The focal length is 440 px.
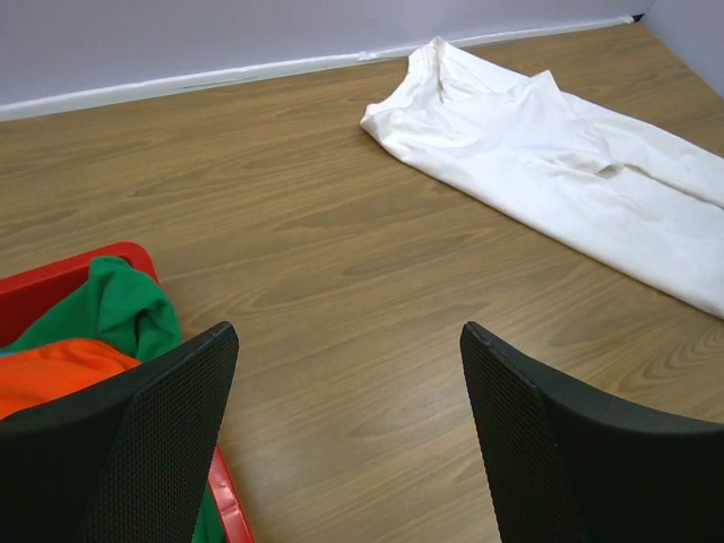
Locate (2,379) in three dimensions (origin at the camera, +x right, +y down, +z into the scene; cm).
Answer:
(-22.1, 6.3, 26.7)

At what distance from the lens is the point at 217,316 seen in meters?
0.410

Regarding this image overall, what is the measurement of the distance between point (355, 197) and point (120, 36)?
12.71 inches

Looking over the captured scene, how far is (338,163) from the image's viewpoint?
0.521 metres

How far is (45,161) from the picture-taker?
0.470 meters

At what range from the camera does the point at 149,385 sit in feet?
0.303

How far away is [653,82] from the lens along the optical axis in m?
0.691

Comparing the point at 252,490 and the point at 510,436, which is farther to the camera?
the point at 252,490

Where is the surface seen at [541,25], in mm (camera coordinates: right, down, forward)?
(292, -416, 725)

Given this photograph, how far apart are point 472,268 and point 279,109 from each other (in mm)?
310

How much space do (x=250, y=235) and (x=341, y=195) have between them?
0.365 feet

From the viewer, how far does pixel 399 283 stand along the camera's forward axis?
0.451m

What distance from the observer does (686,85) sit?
0.700m

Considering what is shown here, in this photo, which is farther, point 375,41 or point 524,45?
point 524,45

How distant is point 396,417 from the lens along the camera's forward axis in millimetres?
385

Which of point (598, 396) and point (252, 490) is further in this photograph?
point (252, 490)

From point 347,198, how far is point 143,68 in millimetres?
305

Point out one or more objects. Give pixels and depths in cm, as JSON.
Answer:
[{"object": "white t-shirt", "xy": [566, 170], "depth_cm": 55.9}]
